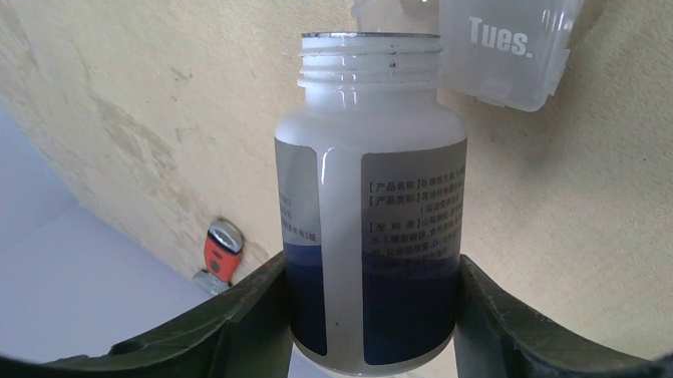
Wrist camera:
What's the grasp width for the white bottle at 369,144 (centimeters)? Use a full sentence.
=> In reality, the white bottle at 369,144 is 4.6 centimeters wide.
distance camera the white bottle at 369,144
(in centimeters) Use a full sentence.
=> The white bottle at 369,144 sits 9.4 centimeters from the camera.
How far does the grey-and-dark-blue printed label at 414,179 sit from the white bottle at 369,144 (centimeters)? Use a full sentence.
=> The real-world distance between the white bottle at 369,144 and the grey-and-dark-blue printed label at 414,179 is approximately 1.3 centimeters.
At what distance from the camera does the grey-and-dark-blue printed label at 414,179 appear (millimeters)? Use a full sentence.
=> The camera sees the grey-and-dark-blue printed label at 414,179 at a depth of 97 millimeters.
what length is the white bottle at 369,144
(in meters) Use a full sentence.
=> Along its longest axis, the white bottle at 369,144 measures 0.083 meters.
